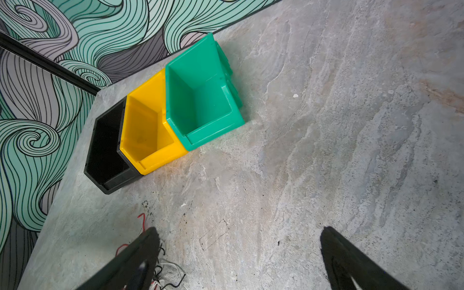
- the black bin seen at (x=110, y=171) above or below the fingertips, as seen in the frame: above
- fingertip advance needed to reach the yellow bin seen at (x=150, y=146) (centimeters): 26.6
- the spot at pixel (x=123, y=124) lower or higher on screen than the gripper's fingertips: higher
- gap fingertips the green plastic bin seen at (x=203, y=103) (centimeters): 32.1
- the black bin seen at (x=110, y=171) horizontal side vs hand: left
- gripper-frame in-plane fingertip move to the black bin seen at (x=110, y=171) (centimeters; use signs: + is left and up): [30.1, -14.3]
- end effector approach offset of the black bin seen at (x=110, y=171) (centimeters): 25.7
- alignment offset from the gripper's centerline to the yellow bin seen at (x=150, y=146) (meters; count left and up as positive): [0.195, -0.085]
